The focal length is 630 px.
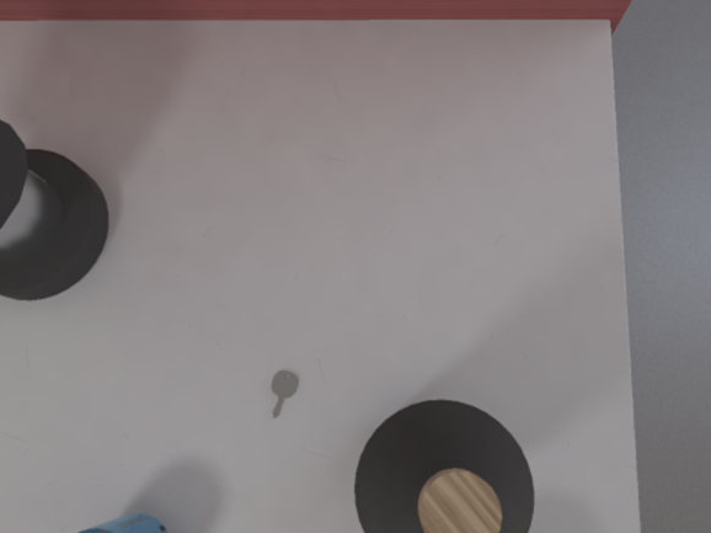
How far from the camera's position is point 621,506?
0.521 meters

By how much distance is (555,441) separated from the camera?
53.6cm

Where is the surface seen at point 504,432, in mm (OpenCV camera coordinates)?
(73, 82, 312)

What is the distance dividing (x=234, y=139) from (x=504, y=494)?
44.9cm

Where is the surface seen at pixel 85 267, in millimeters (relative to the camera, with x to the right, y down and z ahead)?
(-250, 1, 580)

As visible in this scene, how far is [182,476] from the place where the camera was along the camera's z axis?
0.544 meters

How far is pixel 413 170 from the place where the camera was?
23.59 inches

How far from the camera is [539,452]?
21.03 inches

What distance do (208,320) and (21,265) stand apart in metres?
0.174

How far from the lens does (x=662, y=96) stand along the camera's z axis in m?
1.374

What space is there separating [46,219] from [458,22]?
1.425 feet

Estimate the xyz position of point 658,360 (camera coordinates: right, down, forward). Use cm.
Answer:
(59.2, 18.3, 124.5)

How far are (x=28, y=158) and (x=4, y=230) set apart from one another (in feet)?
0.365

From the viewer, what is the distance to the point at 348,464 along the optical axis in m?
0.540

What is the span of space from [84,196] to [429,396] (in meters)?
0.361

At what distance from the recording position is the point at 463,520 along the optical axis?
23.5cm

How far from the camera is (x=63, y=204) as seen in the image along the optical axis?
1.878ft

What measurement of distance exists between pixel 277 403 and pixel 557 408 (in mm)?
241
